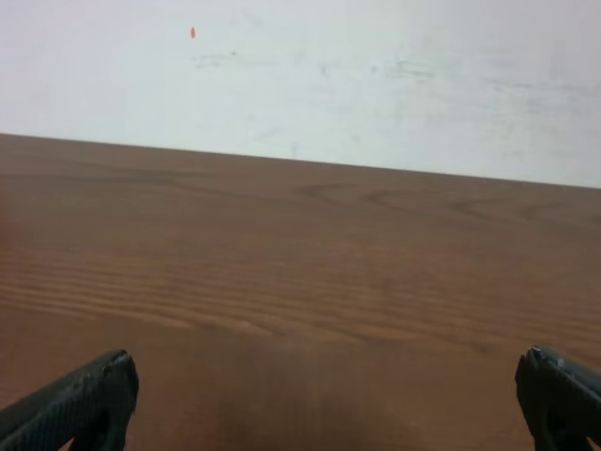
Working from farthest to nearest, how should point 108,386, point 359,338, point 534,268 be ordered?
point 534,268 → point 359,338 → point 108,386

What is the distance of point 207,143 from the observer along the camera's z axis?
0.615 m

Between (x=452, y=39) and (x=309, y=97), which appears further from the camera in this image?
(x=309, y=97)

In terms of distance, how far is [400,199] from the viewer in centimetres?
52.3

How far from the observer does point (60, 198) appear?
0.487m

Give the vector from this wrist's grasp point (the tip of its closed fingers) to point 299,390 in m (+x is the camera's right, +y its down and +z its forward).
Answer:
(-0.006, 0.079, 0.183)

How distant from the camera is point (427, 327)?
0.332 meters

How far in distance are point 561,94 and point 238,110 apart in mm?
441

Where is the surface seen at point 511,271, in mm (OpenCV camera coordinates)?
(216, 47, 401)

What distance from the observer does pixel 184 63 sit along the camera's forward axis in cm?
56.2

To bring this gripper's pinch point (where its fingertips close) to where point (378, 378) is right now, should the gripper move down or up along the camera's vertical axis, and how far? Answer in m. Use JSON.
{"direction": "down", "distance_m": 0.076}

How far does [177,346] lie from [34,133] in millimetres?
512

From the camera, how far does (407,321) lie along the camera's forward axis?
0.337 m

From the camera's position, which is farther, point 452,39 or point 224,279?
point 452,39

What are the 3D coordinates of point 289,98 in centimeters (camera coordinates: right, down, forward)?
(-1.4, -17.6, 56.4)

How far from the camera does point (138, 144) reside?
2.071 feet

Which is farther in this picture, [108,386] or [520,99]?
[520,99]

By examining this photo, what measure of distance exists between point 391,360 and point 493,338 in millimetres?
94

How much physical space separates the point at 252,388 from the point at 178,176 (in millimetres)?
348

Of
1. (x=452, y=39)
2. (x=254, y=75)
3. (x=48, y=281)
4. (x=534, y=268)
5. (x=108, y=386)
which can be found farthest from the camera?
(x=254, y=75)

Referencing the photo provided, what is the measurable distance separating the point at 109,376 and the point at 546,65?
59.7 cm

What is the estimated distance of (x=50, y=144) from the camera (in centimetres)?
61.7

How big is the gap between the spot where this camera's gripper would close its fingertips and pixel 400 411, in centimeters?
20.2

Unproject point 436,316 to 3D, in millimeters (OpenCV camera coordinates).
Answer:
(117, 78, 343)

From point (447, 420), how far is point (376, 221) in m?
0.252

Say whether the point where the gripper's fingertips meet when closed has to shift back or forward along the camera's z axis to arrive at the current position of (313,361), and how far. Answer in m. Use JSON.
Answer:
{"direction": "forward", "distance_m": 0.204}

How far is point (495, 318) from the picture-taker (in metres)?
0.343
